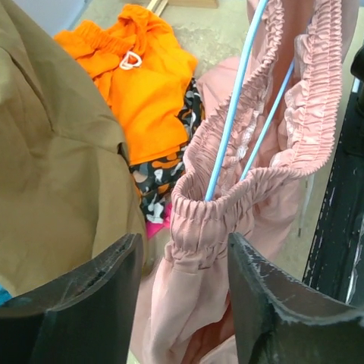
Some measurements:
Are my finger tips less than 2 in off from the waistband at x=209, y=207? Write 1 for yes and 0 for no.

1

